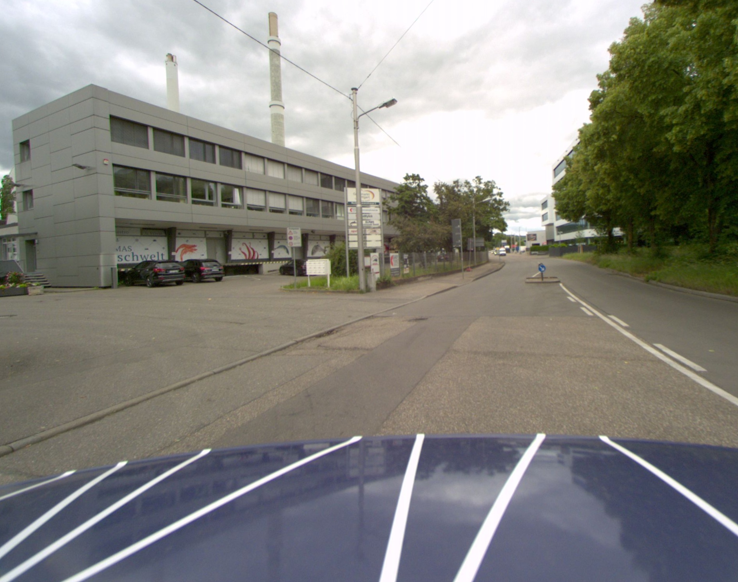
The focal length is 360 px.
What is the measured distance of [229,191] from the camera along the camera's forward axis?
33.5 metres

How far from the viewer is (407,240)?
88.4 feet

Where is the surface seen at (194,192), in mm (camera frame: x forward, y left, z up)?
(32837, 14744, 8703)

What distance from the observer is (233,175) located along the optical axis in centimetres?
3139

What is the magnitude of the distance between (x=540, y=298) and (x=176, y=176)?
2700 cm

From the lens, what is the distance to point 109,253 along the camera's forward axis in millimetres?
24843

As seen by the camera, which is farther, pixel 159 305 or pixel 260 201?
pixel 260 201

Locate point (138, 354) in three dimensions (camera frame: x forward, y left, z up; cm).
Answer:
(805, 448, -121)

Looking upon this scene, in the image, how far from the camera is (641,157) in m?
13.2

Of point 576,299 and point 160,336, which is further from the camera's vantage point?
point 576,299

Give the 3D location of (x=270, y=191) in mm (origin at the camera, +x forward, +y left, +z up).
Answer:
(35022, 9038, 9536)

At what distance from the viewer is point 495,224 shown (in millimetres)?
52336

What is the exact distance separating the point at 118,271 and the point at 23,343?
16.8 metres

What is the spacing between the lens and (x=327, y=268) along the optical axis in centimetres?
1743

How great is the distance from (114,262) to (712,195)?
108 feet

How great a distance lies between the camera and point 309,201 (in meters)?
41.5

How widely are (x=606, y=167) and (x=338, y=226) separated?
101 feet

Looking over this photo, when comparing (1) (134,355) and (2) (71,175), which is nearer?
(1) (134,355)

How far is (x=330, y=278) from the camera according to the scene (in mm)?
20910

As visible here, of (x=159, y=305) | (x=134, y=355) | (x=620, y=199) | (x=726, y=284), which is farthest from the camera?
(x=620, y=199)

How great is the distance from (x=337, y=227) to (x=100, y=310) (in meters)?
29.1

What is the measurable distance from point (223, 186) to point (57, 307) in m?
17.1

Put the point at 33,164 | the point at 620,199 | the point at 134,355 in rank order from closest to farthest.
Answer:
1. the point at 134,355
2. the point at 620,199
3. the point at 33,164
